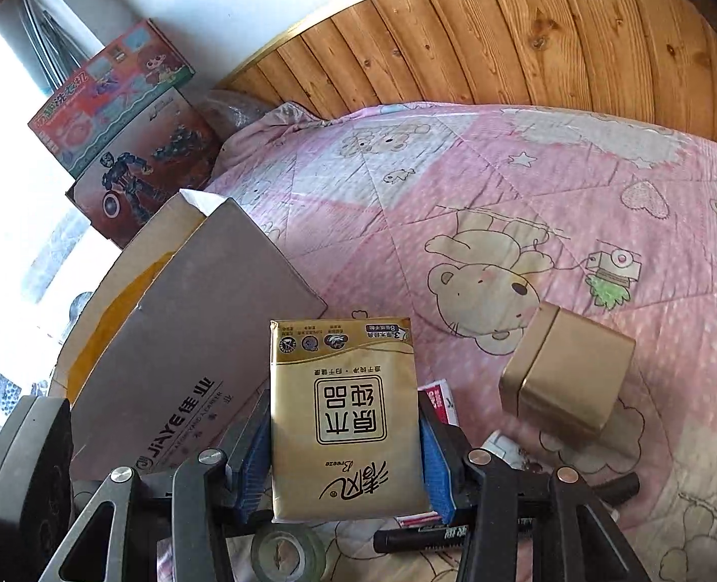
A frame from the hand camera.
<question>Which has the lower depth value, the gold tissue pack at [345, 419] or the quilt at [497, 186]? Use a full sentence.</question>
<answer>Between the gold tissue pack at [345, 419] and the quilt at [497, 186], the one closer to the camera is the gold tissue pack.</answer>
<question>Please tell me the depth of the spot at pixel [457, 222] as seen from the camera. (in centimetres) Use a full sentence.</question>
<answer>The range from the camera to the spot at pixel [457, 222] is 24.8 centimeters.</answer>
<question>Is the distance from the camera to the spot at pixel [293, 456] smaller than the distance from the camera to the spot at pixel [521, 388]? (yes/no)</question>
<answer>Yes</answer>
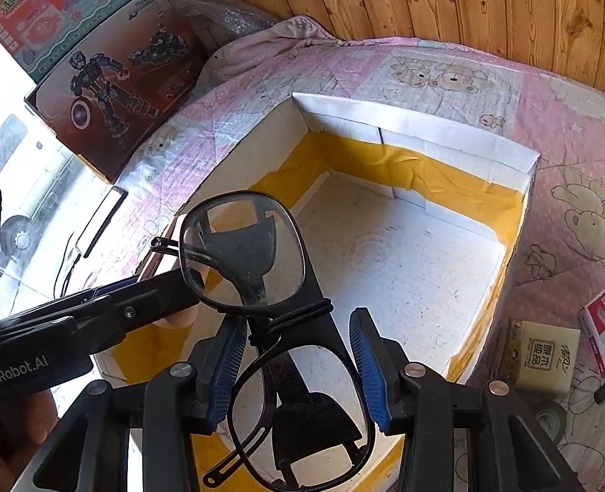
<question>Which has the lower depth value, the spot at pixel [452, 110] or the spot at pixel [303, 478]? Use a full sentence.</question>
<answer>Between the spot at pixel [452, 110] and the spot at pixel [303, 478], the one closer to the camera is the spot at pixel [303, 478].</answer>
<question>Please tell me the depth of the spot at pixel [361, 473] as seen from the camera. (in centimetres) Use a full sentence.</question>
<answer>The range from the camera to the spot at pixel [361, 473] is 18.5 centimeters.</answer>
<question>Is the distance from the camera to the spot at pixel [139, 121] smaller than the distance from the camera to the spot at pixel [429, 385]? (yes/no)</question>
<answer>No</answer>
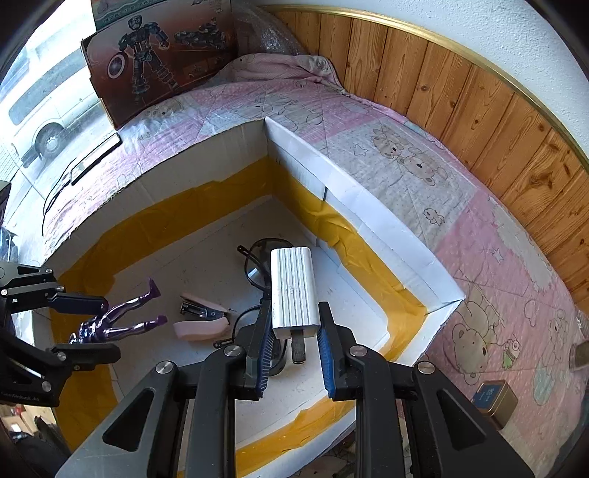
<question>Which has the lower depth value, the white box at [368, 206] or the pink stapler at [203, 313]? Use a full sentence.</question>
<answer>Between the white box at [368, 206] and the pink stapler at [203, 313], the one closer to the camera is the white box.</answer>
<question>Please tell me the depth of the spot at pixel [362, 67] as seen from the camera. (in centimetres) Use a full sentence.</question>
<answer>The range from the camera to the spot at pixel [362, 67] is 38.1 centimeters.</answer>
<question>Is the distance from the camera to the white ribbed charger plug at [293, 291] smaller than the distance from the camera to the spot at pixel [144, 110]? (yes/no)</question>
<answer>Yes</answer>
